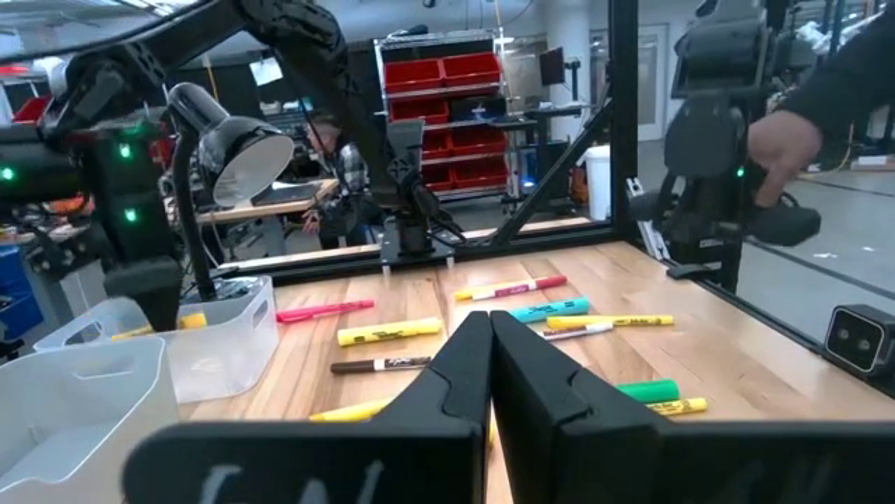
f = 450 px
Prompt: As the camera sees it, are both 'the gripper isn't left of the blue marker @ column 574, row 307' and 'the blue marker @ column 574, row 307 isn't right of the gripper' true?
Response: No

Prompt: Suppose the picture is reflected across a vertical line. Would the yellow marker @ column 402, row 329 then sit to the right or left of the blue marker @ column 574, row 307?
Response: Right

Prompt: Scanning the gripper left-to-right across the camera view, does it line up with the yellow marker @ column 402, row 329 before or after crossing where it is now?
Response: Before

